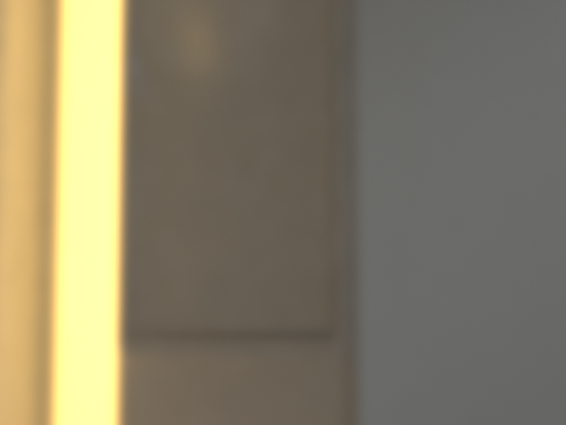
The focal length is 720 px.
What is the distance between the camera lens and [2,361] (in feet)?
0.81

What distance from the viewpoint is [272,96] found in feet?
0.81

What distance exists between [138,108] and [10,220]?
6 centimetres

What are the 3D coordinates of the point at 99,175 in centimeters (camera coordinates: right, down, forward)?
(-6, -1, 25)

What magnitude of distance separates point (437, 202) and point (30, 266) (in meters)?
0.14

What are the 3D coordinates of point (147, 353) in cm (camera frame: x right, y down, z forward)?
(-5, 5, 25)

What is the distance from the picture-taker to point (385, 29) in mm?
246

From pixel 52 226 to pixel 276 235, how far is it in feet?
0.25

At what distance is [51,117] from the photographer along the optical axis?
25 centimetres

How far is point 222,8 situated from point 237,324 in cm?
11

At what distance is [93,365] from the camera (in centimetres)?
25

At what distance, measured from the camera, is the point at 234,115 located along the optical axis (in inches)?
9.7

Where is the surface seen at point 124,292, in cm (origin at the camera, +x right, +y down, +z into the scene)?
(-5, 3, 25)

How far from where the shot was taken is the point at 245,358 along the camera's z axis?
0.25 metres

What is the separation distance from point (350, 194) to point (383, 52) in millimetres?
50

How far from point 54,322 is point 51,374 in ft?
0.06

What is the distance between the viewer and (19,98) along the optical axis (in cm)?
25

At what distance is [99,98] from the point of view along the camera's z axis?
246 millimetres
